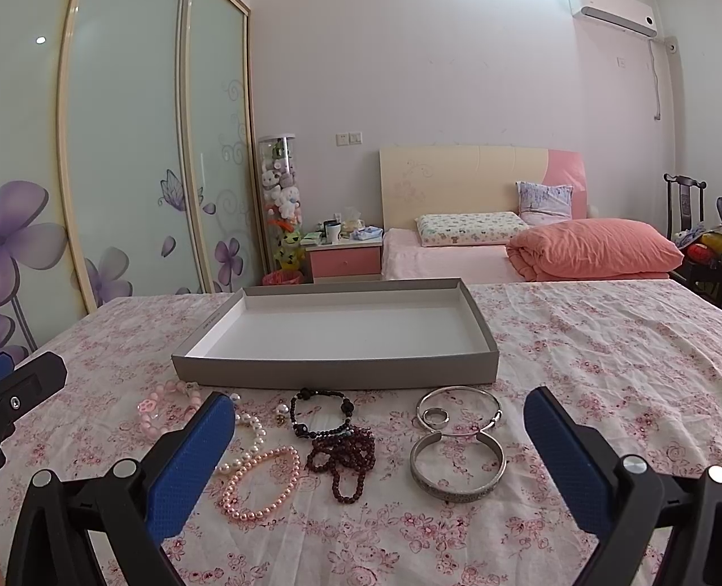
how far between the shallow grey box at (335, 372) and the pink floral cloth at (607, 377)
Round it. Write numbers in words.
Twenty-six centimetres
Tell which is farther away: the pink floral cloth at (607, 377) or point (359, 539).
The pink floral cloth at (607, 377)
Checking: how far is the shallow grey box at (335, 372) from my camera right now? Round it. Write numbers in words.
Thirty centimetres
How far off is point (322, 213) from point (359, 539)? Round it. Write numbers in words.
Two hundred thirty-three centimetres
What is the distance between the camera and point (465, 18)? Round it. Write numbers in words.
One hundred eighty centimetres
what depth is point (398, 135) at
Round it. Write numbers in words.
Two hundred sixteen centimetres
